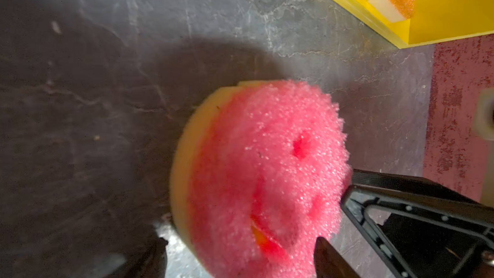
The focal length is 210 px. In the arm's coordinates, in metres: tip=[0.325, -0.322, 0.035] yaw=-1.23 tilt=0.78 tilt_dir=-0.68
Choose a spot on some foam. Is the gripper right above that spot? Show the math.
Foam: pixel (270, 173)
Where the gripper would land: (238, 252)
Error right in the picture: about 0.008 m
Error up in the picture: about 0.034 m
Picture right, in the arm's axes = (cos(yaw), sin(yaw)) = (cos(-1.23), sin(-1.23)) = (0.334, -0.942)
Picture up, in the arm's axes = (-sin(yaw), cos(yaw)) = (0.942, 0.334)
Move = error right * picture right + error up * picture up = 0.008 * (0.334, -0.942) + 0.034 * (0.942, 0.334) = (0.035, 0.004) m
New position = tip + move = (0.325, -0.322) + (0.035, 0.004) = (0.360, -0.318) m
Distance to move = sqrt(0.035^2 + 0.004^2) = 0.035 m
Lined up (within 0.02 m)? 0.035 >= 0.02, so no
